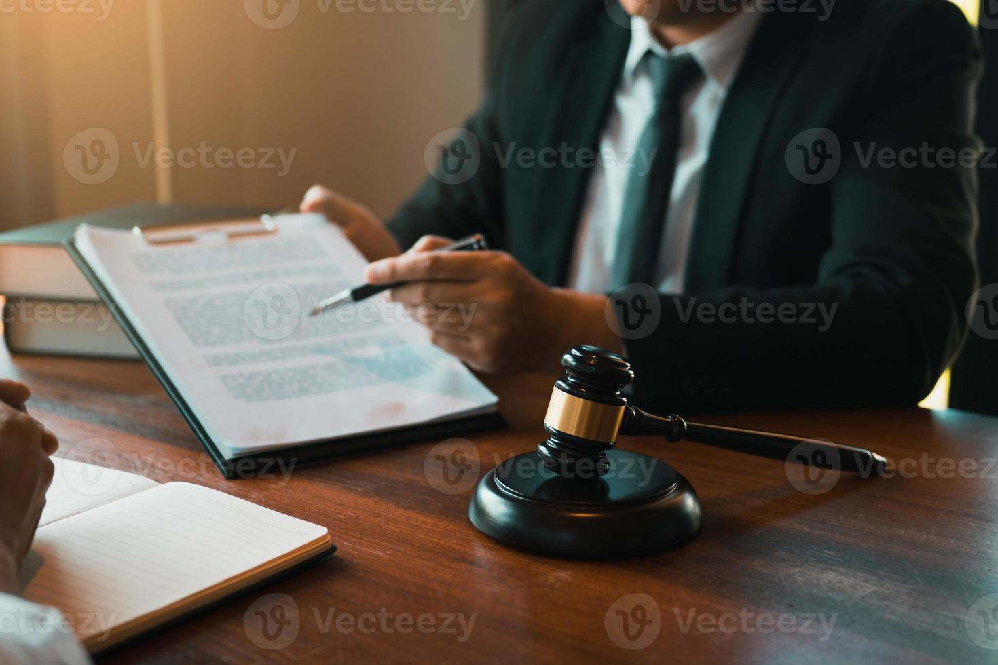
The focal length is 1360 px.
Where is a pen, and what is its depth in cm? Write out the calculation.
Pixel: (377, 289)
Edge pixels: (309, 315), (483, 237)
Span in the image = sqrt((483 - 309)^2 + (315 - 237)^2) = 191 px
Physical span: about 12.7 cm
Depth = focal length * physical span / span in the image = 1360 * 12.7 / 191 = 90.4 cm
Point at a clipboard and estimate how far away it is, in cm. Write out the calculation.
Pixel: (275, 454)
Edge pixels: (63, 245), (497, 428)
Span in the image = sqrt((497 - 63)^2 + (428 - 245)^2) = 471 px
Physical span: about 27.2 cm
Depth = focal length * physical span / span in the image = 1360 * 27.2 / 471 = 78.5 cm
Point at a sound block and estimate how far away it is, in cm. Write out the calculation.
Pixel: (588, 507)
Edge pixels: (470, 507), (700, 509)
Span in the image = sqrt((700 - 470)^2 + (509 - 507)^2) = 230 px
Physical span: about 11.1 cm
Depth = focal length * physical span / span in the image = 1360 * 11.1 / 230 = 65.6 cm
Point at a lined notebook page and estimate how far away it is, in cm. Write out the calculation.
Pixel: (156, 552)
Edge pixels: (27, 581), (324, 527)
Span in the image = sqrt((324 - 27)^2 + (581 - 527)^2) = 302 px
Physical span: about 13.9 cm
Depth = focal length * physical span / span in the image = 1360 * 13.9 / 302 = 62.6 cm
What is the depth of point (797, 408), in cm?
89.0
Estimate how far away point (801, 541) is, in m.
0.67
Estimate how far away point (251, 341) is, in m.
0.86
